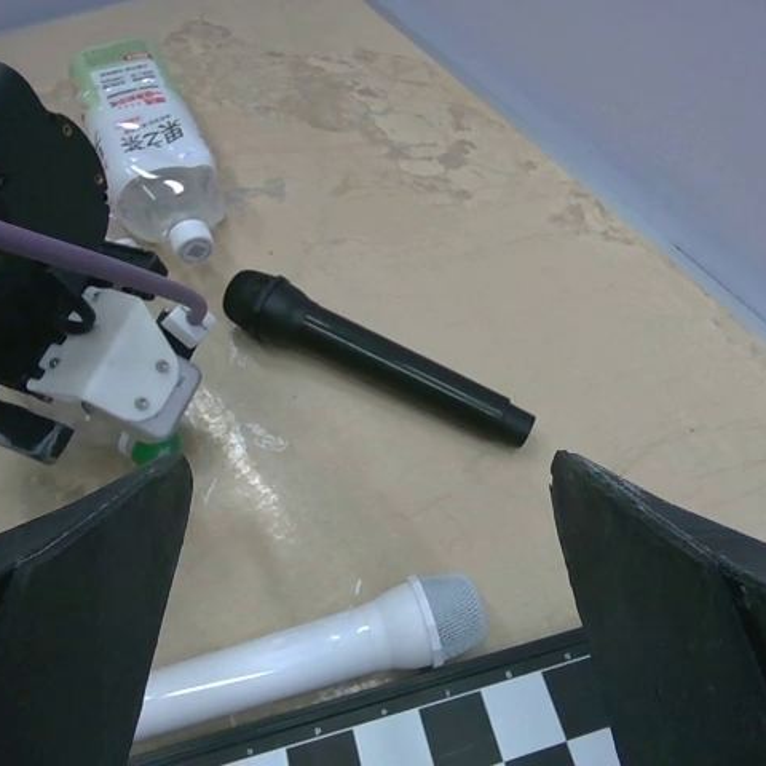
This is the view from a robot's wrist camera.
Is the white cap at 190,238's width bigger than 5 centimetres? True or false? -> false
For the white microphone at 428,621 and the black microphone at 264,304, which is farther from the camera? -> the black microphone
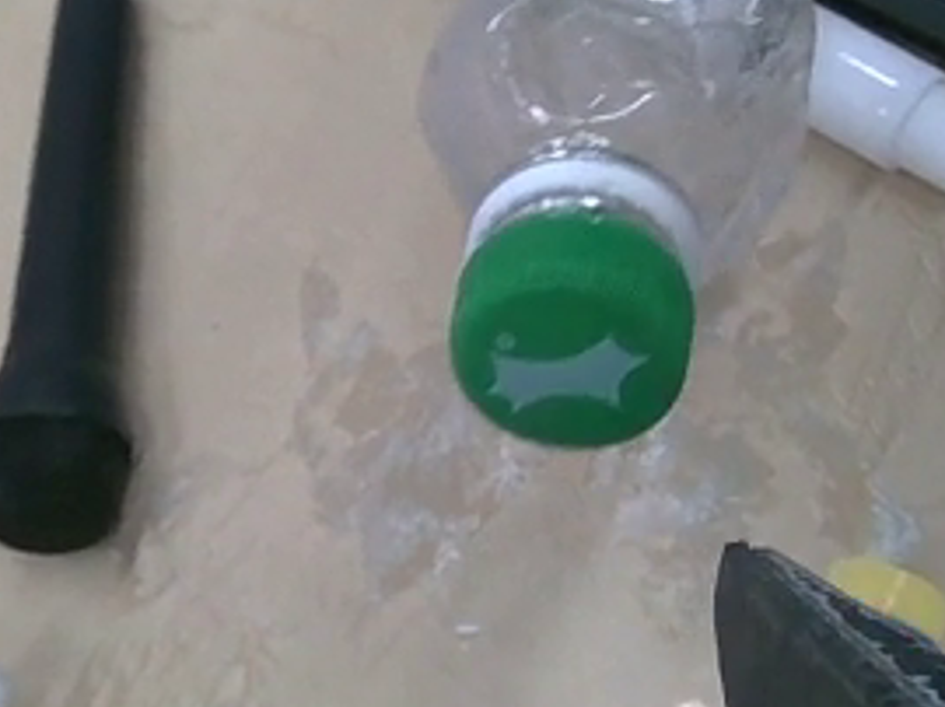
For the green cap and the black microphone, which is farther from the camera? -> the black microphone
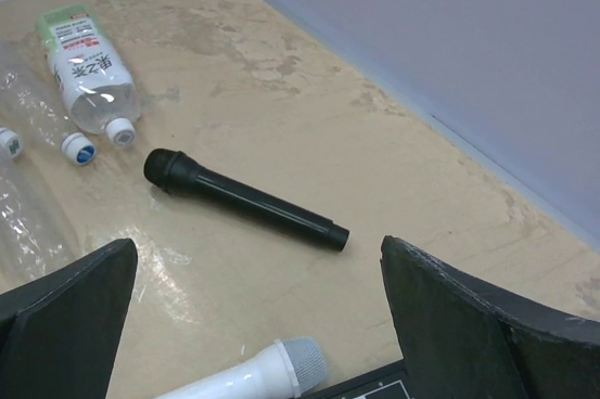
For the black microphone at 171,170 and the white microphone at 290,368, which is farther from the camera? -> the black microphone
